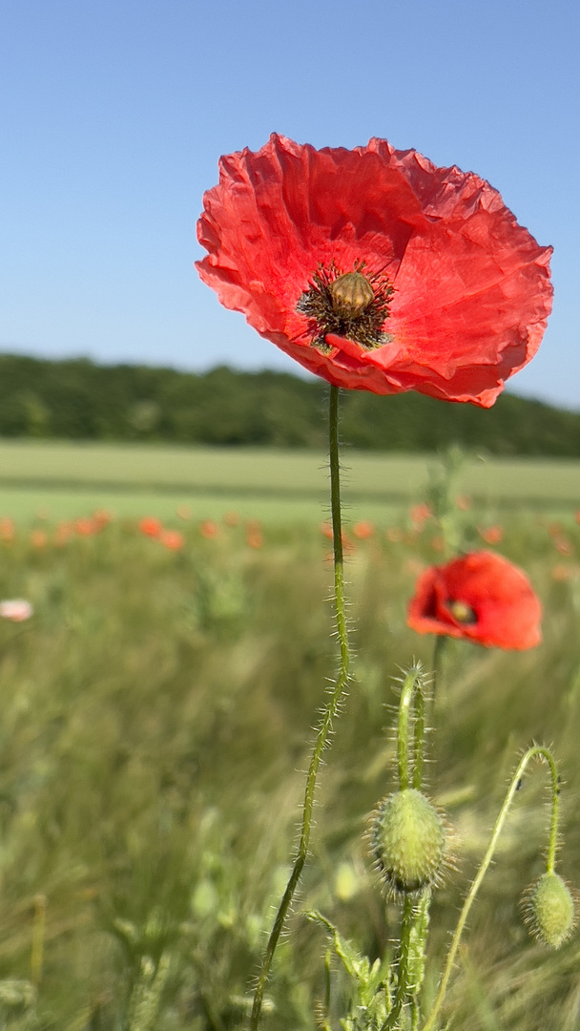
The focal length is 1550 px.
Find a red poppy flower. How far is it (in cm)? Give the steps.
Pixel: (376, 267)
Opposite edges: (206, 202), (543, 332)
Span in the image = √((543 - 206)² + (332 - 202)²) = 361 px
True span ≈ 7.1 cm
Depth = focal length · true span / span in the image = 1550 · 7.1 / 361 = 30.5 cm
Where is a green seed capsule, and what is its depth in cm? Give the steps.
Pixel: (408, 841)
Opposite edges: (404, 789), (413, 891)
Span in the image = √((413 - 404)² + (891 - 789)²) = 102 px
True span ≈ 1.8 cm
Depth = focal length · true span / span in the image = 1550 · 1.8 / 102 = 27.4 cm
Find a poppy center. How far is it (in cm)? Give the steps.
Pixel: (346, 306)
Opposite edges: (298, 301), (387, 310)
Span in the image = √((387 - 298)² + (310 - 301)²) = 89 px
True span ≈ 1.8 cm
Depth = focal length · true span / span in the image = 1550 · 1.8 / 89 = 31.3 cm
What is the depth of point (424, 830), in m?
0.28
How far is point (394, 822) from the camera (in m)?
0.28
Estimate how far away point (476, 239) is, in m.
0.30
